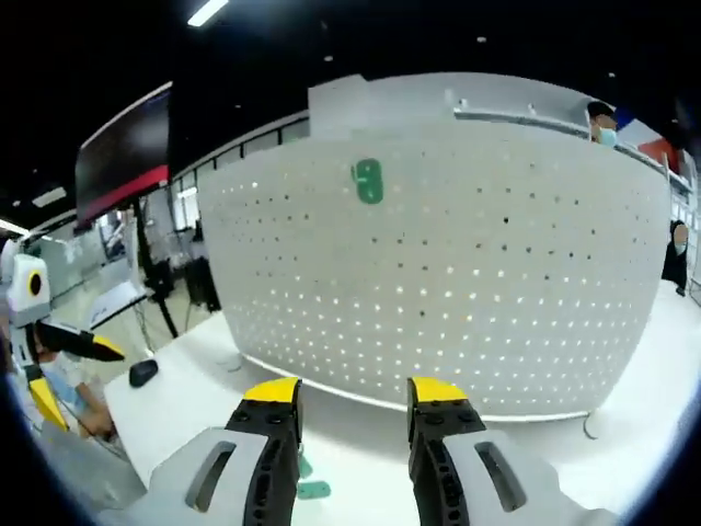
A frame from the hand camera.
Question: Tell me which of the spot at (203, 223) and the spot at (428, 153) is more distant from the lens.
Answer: the spot at (203, 223)

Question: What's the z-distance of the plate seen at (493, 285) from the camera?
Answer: ~0.197 meters

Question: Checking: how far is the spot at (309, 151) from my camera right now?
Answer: ~0.223 meters

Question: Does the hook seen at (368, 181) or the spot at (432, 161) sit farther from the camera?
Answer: the hook seen at (368, 181)

